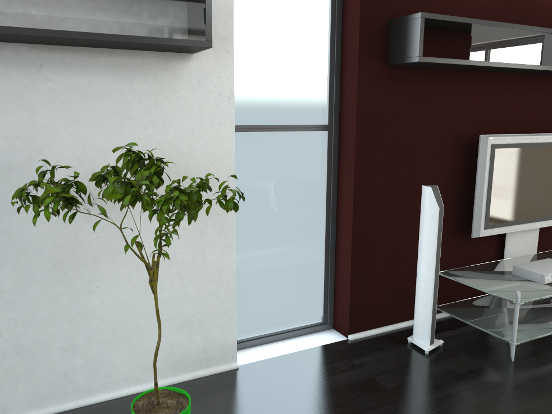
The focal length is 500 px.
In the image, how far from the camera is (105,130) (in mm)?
2672

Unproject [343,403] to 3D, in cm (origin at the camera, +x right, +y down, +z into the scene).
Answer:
(39, 114, 289)

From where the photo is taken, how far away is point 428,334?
3541 millimetres

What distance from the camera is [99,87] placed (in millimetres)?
2623

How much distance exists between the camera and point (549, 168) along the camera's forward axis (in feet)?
13.7

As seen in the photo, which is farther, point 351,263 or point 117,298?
point 351,263

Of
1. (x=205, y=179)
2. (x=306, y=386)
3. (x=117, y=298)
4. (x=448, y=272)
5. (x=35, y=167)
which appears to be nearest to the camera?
(x=205, y=179)

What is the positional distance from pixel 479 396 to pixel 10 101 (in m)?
3.06

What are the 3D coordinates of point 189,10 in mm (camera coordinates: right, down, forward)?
(-430, -974, 2476)

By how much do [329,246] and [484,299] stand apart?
57.9 inches

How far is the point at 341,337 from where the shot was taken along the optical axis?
147 inches

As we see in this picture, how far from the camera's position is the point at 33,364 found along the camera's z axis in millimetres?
2701

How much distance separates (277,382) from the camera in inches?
122

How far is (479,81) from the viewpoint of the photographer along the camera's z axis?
12.8ft

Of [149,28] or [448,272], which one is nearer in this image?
[149,28]

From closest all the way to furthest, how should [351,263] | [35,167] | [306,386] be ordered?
[35,167] → [306,386] → [351,263]

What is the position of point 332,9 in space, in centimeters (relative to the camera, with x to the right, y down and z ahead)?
(39, -136, 343)

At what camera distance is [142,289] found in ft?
9.57

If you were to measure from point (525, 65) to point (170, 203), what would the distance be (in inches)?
116

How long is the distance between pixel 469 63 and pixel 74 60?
251 centimetres

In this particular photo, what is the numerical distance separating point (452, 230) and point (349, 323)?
3.83 ft

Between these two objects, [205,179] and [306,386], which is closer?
[205,179]

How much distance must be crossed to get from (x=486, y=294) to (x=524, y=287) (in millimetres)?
805
